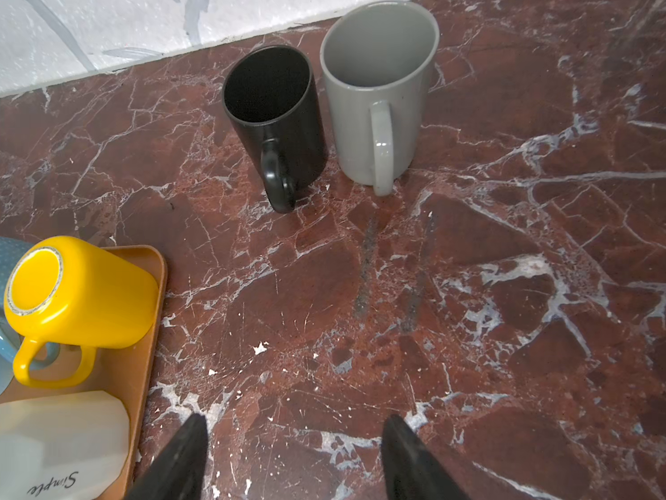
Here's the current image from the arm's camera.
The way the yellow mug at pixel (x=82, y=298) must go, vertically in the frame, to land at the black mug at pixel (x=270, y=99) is up.
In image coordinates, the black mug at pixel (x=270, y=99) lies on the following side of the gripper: left.
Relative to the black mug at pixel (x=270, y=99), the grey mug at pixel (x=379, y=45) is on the right in the image.
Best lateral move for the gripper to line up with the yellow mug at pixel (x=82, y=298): left.
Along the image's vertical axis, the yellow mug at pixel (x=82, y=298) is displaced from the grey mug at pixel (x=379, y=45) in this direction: down.
